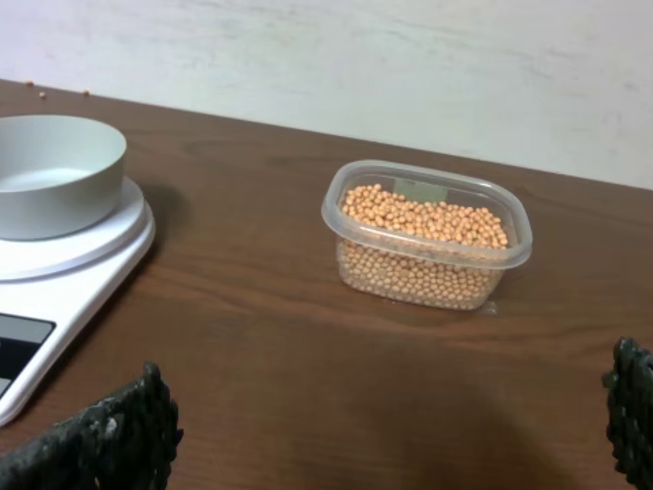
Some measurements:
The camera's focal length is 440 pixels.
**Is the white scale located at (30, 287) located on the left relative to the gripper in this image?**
yes

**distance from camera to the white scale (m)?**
approx. 0.282 m

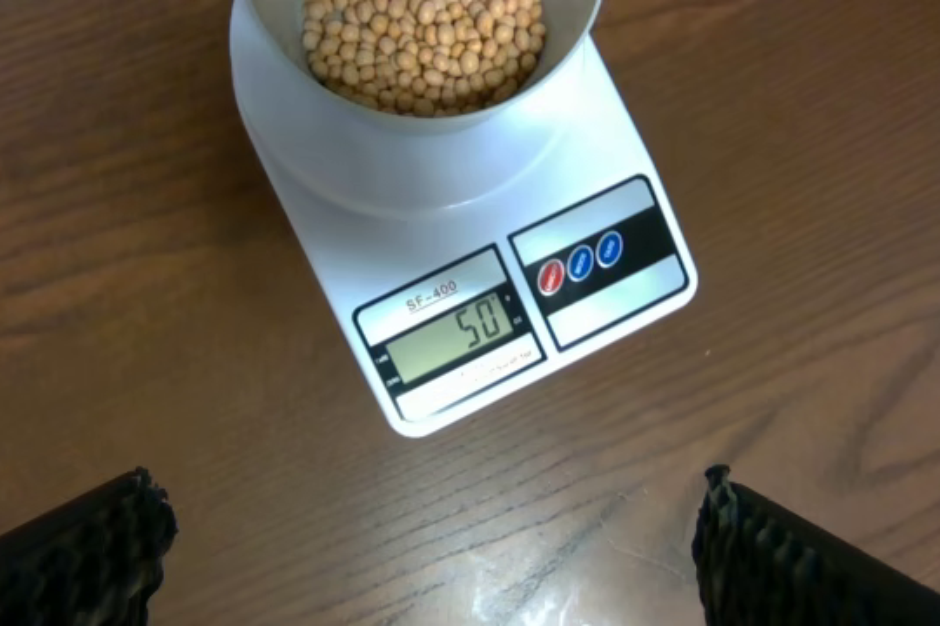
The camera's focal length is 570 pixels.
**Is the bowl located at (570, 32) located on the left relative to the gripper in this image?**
no

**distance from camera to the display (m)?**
approx. 0.240 m

